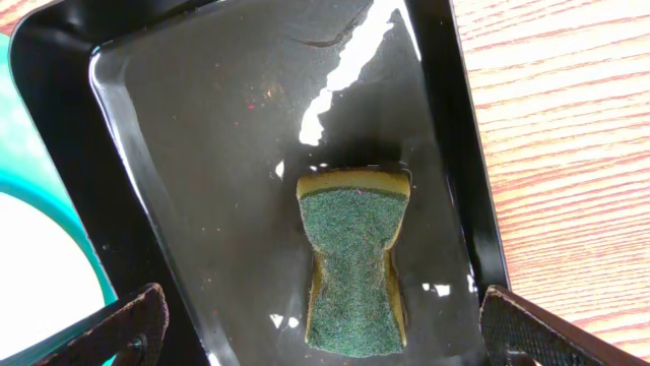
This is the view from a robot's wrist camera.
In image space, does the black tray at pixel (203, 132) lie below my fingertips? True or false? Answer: False.
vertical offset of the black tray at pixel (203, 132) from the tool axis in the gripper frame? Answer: Up: 0.020 m.
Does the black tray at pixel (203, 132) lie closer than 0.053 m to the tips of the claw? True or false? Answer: False.
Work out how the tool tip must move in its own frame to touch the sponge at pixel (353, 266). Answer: Right: 0.015 m / down: 0.033 m / forward: 0.057 m.
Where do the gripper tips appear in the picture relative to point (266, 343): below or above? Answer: Above.
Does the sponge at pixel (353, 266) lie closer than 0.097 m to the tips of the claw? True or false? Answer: True.
